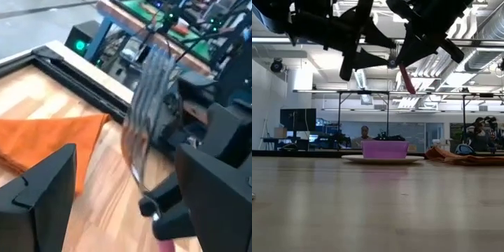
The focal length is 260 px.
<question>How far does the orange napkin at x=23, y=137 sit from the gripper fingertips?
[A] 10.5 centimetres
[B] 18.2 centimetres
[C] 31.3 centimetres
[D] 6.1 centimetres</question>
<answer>C</answer>
